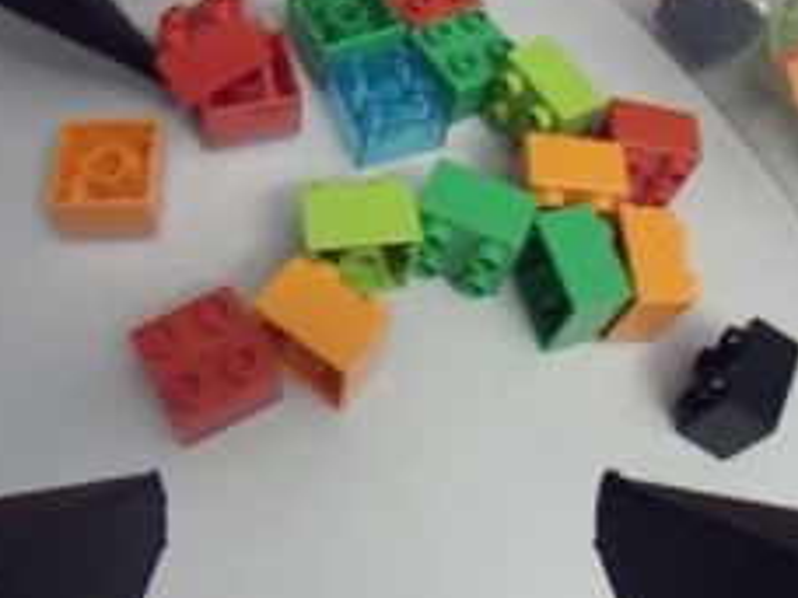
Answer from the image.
Q1. how wide the green brick at (474, 208) is?
1. 1.1 cm
2. 2.9 cm
3. 1.8 cm
A1. 2

Q2. Depth estimate for the green brick at (474, 208), please.
1. 11.1 cm
2. 22.1 cm
3. 44.0 cm
A2. 2

